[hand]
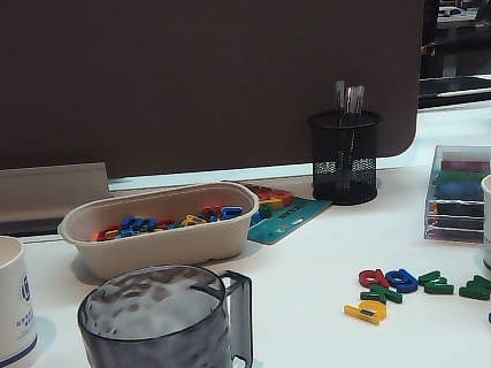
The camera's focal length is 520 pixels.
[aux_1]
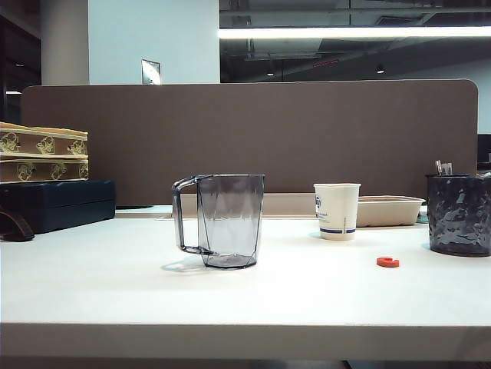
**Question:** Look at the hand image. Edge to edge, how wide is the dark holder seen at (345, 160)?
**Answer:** Somewhere near 0.076 m.

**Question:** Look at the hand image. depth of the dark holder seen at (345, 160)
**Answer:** 0.630 m or so.

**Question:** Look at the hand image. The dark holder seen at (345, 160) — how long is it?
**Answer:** 0.109 m.

